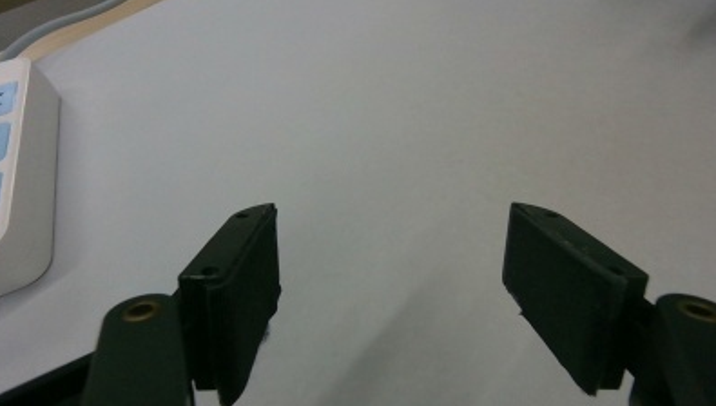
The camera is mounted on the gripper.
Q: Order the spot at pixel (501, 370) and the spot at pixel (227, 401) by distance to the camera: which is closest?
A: The spot at pixel (227, 401)
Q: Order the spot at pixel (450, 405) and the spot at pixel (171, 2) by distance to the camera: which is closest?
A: The spot at pixel (450, 405)
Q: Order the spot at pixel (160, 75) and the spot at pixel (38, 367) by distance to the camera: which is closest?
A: The spot at pixel (38, 367)
